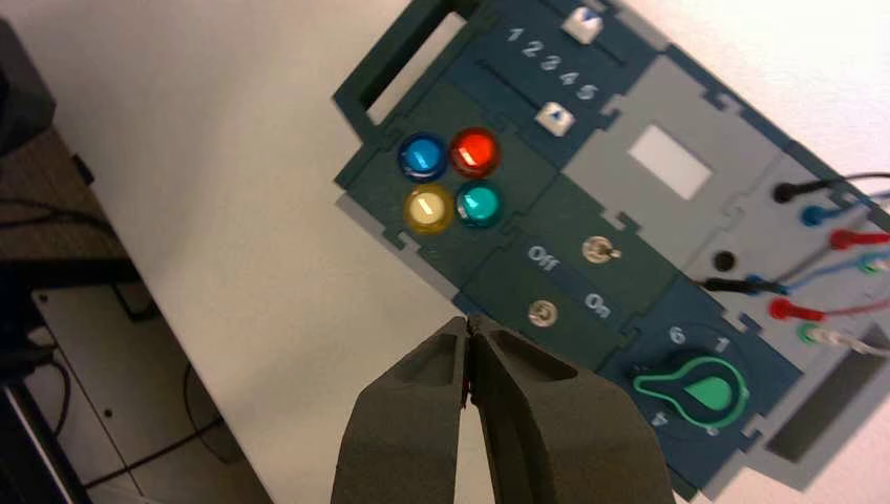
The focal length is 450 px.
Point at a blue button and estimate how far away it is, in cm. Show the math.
Location: (421, 155)
Opposite edges: (399, 157), (445, 157)
Size in the image = 445 - 399 = 46 px
Physical size ≈ 2.9 cm
Distance from the camera = focal length × physical size / size in the image = 450 × 2.9 / 46 = 28.4 cm
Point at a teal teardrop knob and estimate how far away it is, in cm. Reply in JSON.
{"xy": [698, 389], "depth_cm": 26.0}
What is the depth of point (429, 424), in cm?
7.3
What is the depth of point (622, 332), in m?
0.283
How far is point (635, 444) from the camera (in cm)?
7.1
